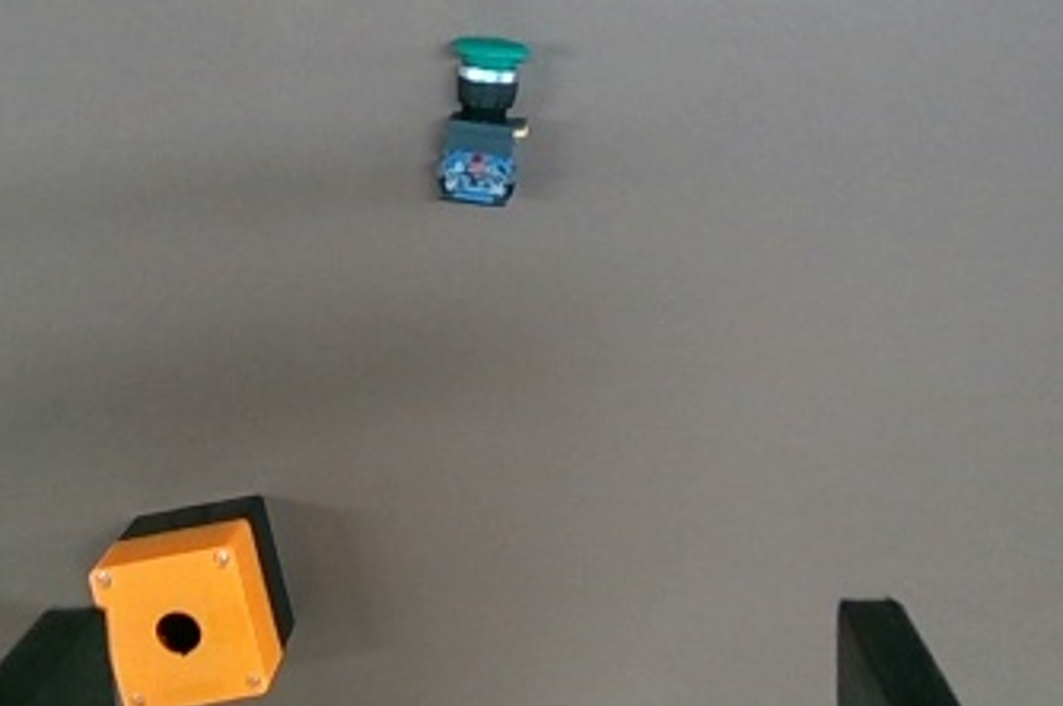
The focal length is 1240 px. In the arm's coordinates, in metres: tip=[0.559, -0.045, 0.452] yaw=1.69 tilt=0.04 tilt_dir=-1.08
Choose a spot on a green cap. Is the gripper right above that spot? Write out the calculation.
Green cap: at (491, 52)
Going straight down, the gripper lands at: (561, 176)
Gap right in the picture ≈ -0.032 m
Gap up in the picture ≈ 0.063 m
Picture right, in the arm's axes = (cos(yaw), sin(yaw)) = (cos(1.69), sin(1.69)) = (-0.119, 0.993)
Picture up, in the arm's axes = (-sin(yaw), cos(yaw)) = (-0.993, -0.119)
Move = gap right × picture right + gap up × picture up = -0.032 × (-0.119, 0.993) + 0.063 × (-0.993, -0.119) = (-0.059, -0.039) m
Target = tip + move = (0.559, -0.045) + (-0.059, -0.039) = (0.500, -0.084) m
Length of the move = √((-0.059)² + (-0.039)²) = 0.071 m
Lined up (within 0.02 m)? 0.071 ≥ 0.02, so no
